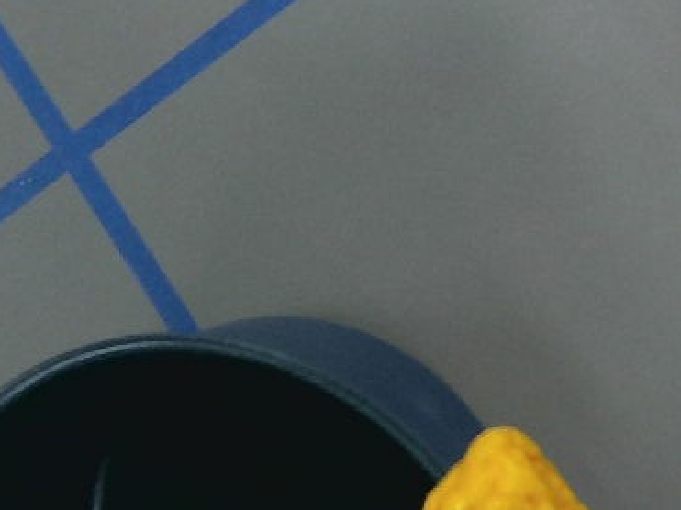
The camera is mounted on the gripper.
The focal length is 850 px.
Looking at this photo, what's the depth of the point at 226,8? 29.6 centimeters
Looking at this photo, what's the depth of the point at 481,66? 27.3 centimeters
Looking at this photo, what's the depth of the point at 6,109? 32.1 centimeters
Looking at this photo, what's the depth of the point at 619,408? 26.6 centimeters
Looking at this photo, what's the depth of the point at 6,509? 26.6 centimeters
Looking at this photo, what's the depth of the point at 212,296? 30.3 centimeters
